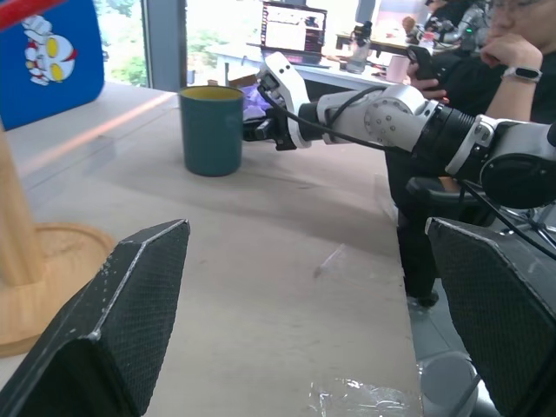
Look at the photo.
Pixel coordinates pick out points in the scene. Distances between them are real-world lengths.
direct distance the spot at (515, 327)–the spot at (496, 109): 87 cm
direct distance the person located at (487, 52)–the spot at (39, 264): 97 cm
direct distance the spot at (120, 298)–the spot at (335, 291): 24 cm
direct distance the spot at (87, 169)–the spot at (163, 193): 11 cm
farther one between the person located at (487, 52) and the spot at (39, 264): The person located at (487, 52)
